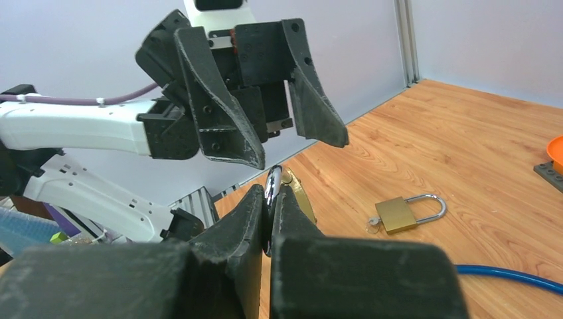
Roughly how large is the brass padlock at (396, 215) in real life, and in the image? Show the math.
Physical size ≈ 13.3 cm
Opposite edges: (368, 223), (444, 202)
Size in pixels = √((444 − 368)² + (223 − 202)²) = 79 px
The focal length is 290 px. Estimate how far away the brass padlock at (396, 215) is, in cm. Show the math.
Distance from the camera = focal length × physical size ÷ size in pixels = 290 × 13.3 ÷ 79 = 48.8 cm
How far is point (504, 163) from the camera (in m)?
0.508
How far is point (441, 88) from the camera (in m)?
0.769
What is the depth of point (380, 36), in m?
0.816
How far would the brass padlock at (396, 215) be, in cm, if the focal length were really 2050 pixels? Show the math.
Distance from the camera = focal length × physical size ÷ size in pixels = 2050 × 13.3 ÷ 79 = 345.1 cm
